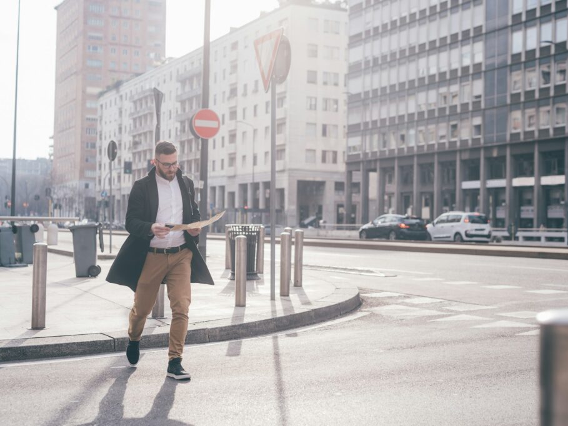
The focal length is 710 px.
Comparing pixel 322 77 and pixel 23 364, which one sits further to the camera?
pixel 322 77

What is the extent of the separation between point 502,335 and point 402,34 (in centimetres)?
5792

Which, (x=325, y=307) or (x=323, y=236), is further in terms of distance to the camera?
(x=323, y=236)

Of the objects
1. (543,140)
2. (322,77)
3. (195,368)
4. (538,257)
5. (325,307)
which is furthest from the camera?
(322,77)

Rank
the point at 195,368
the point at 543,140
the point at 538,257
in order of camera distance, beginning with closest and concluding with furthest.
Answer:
the point at 195,368
the point at 538,257
the point at 543,140

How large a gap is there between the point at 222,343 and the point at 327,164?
232 feet

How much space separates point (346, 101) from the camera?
7740 centimetres

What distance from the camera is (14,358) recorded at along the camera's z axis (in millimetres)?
6188

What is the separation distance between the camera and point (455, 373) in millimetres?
5547

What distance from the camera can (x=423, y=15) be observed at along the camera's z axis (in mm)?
60027

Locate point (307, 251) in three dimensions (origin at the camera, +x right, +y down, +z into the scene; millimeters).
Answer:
(875, 1457, 26866)

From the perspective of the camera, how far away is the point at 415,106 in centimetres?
6067

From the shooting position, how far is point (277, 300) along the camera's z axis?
9.79m

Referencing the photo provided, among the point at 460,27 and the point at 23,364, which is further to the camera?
the point at 460,27

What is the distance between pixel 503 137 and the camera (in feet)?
172

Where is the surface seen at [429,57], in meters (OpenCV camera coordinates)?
(12.18, -13.04, 59.50)

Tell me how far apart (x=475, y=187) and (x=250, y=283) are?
4533 cm

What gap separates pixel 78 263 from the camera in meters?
13.0

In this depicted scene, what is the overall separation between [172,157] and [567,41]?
1897 inches

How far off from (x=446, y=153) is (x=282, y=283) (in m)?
49.4

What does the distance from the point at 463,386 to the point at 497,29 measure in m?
52.4

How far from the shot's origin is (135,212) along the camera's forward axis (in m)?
5.63

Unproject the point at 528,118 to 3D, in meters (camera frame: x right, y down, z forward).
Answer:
(17.35, -6.73, 50.67)
